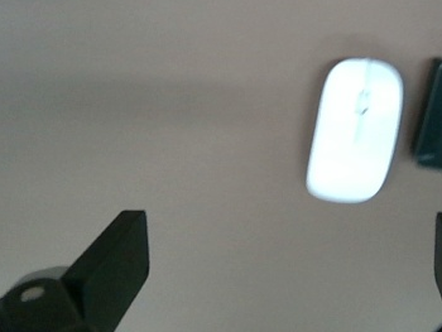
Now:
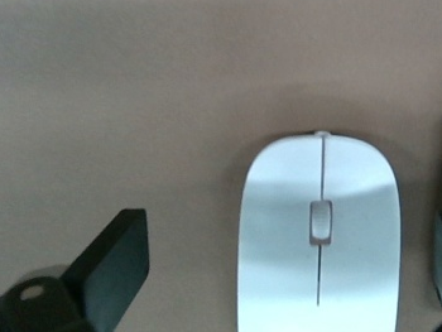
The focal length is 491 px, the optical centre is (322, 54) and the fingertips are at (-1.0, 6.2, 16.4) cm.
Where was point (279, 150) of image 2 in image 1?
[346, 65]
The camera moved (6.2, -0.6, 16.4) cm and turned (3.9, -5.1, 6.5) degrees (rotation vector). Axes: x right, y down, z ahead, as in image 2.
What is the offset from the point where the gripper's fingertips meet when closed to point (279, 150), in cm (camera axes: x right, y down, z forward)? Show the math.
Match in image 1: (346, 65)
Lens distortion: small
Without the rotation = (346, 65) rotated by (-3.9, 5.1, -6.5) degrees = (393, 93)
Shift in x = 393 - 279 = 114 px
Pixels from centre = 393 - 322 = 71 px
Depth = (focal length * move right - pixels from centre * move ahead) / shift = (491 * 6.2 - 71 * 16.4) / 114 = (3044.2 - 1164.4) / 114 = 1879.8 / 114 = 16.5 cm
Right of the camera = (x - centre x) * depth / focal length = (279 - 322) * 16.5 / 491 = -1.4 cm
Down from the camera = (y - centre y) * depth / focal length = (150 - 54) * 16.5 / 491 = 3.2 cm
Offset = (right, down, depth) - fingertips = (-1.4, 3.2, 16.5) - (-1.0, 6.2, 16.4) = (-0.4, -3.0, 0.1) cm
Between the fingers? no
